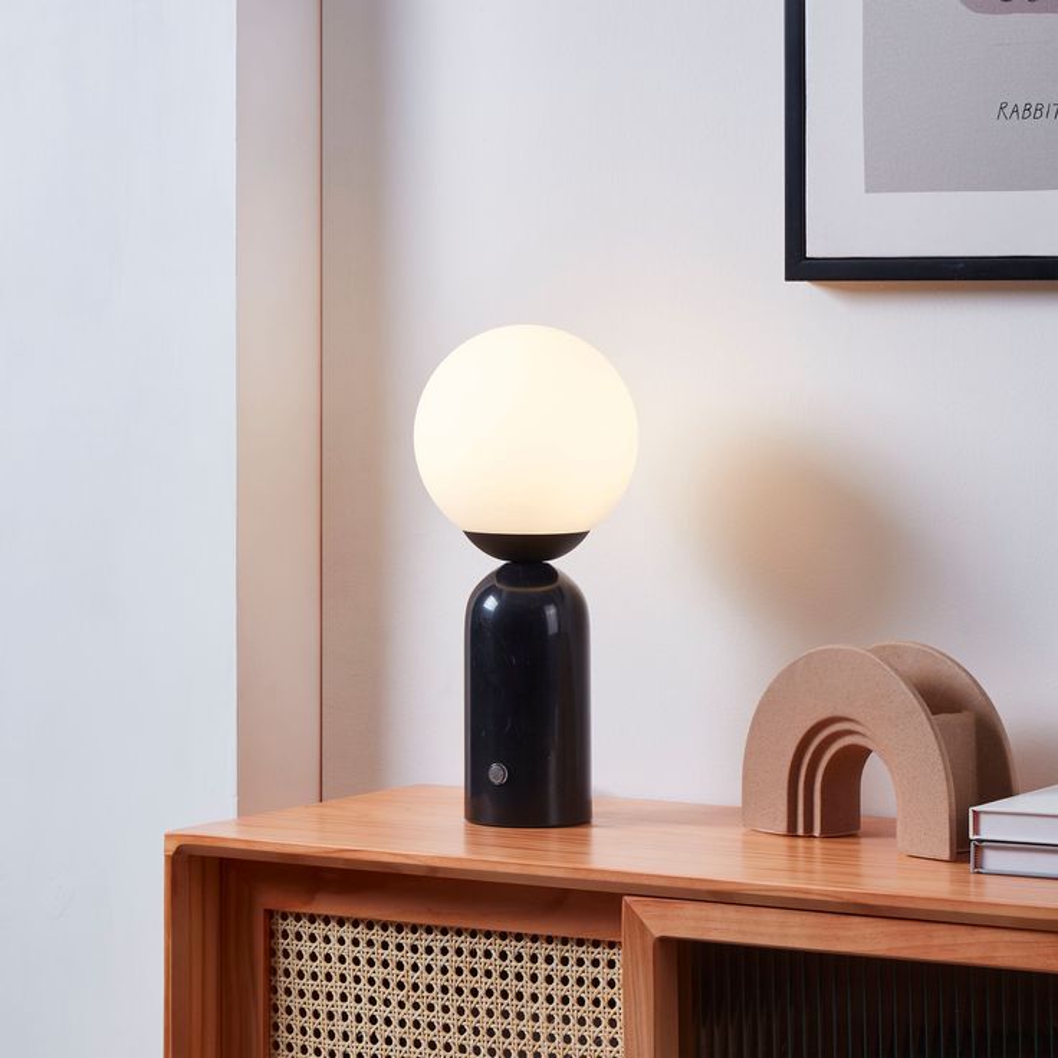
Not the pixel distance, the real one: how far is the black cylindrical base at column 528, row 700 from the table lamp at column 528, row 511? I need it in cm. 13 cm.
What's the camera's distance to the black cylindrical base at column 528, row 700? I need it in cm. 160 cm.
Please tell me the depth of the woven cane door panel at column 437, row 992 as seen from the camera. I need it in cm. 155 cm.
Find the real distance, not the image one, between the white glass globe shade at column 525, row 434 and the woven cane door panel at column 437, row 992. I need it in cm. 37 cm.
